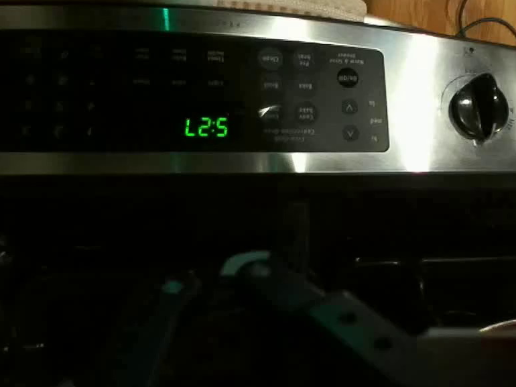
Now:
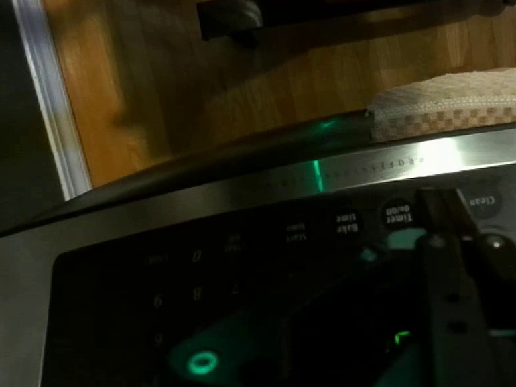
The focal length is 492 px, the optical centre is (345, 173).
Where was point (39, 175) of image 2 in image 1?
out of view
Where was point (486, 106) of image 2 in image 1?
[304, 9]
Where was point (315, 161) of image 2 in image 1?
[165, 9]
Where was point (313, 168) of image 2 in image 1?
[163, 13]
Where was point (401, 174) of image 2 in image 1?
[224, 30]
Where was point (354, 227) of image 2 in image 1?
[183, 58]
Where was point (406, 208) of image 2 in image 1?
[221, 53]
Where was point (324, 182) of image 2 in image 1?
[169, 24]
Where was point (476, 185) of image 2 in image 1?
[271, 48]
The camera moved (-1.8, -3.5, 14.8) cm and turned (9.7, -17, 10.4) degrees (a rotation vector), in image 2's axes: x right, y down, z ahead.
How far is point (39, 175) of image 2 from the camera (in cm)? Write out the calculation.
Match in image 1: out of view, so can't triangulate
Depth by eye ~ 103.5 cm
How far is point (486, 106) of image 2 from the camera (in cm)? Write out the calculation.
Match in image 1: (304, 9)
Lens distortion: small
Without the rotation = (304, 9) rotated by (-9.7, 17, -10.4) degrees = (429, 93)
Shift in x = 429 - 486 = -57 px
Pixels from centre = 429 - 345 = 84 px
Depth = (focal length * move right - pixels from centre * move ahead) / shift = (492 * (-1.8) - 84 * 14.8) / (-57) = (-885.6 - 1243.2) / (-57) = -2128.8 / (-57) = 37.3 cm
